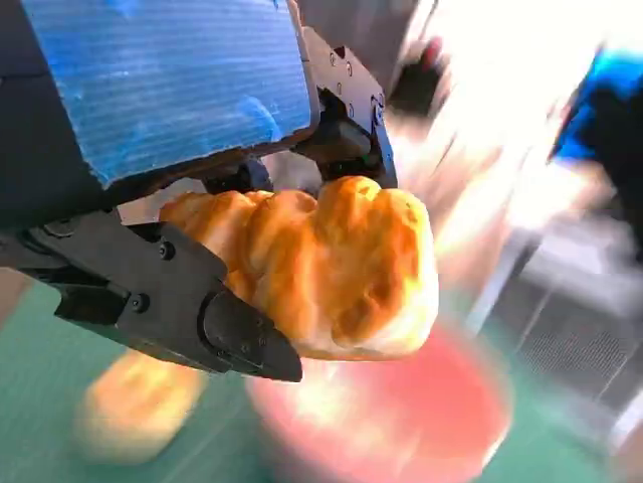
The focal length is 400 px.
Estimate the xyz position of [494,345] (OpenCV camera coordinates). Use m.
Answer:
(0.225, 0.131, 0.505)

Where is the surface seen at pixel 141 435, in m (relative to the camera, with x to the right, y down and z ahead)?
(-0.133, 0.142, 0.290)

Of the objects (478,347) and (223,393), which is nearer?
(223,393)

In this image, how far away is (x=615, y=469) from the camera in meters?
0.373

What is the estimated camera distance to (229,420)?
328 millimetres

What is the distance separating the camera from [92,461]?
273mm

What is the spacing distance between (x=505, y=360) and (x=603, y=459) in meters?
0.130

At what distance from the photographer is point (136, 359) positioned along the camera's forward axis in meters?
0.316

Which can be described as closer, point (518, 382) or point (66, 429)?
point (66, 429)

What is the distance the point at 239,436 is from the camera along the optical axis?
1.044 ft

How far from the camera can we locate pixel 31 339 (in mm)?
349

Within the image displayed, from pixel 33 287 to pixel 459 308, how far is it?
20.67 inches

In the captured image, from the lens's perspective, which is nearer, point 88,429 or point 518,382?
point 88,429

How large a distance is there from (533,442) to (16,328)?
0.498 meters

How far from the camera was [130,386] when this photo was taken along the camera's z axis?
30.1cm

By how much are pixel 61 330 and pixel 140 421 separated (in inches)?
5.52

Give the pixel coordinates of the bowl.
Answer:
(402, 413)

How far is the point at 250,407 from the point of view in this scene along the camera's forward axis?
1.129ft
